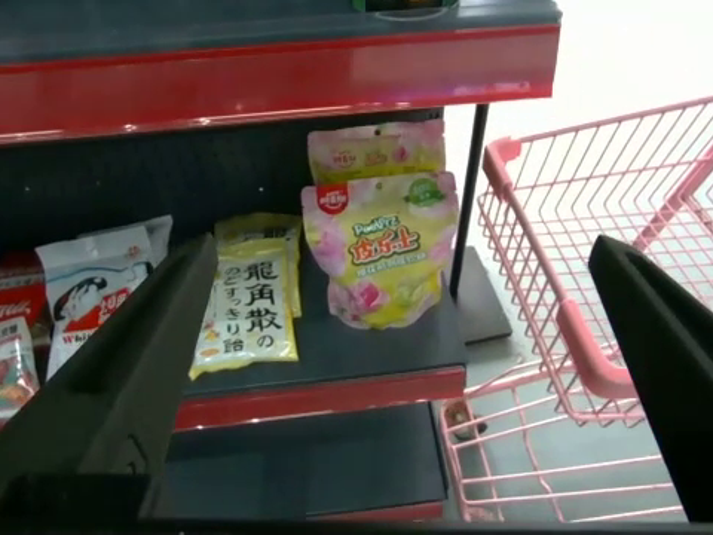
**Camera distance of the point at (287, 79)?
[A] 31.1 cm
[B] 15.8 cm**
[A]

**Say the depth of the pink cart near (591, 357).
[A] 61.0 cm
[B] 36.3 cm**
[B]

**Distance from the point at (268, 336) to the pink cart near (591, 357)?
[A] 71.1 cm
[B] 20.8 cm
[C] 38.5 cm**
[C]

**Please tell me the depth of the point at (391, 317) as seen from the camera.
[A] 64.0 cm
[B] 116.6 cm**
[A]

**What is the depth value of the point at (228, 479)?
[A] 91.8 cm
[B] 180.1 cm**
[A]

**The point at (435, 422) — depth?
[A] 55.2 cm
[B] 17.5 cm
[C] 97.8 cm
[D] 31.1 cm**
[C]

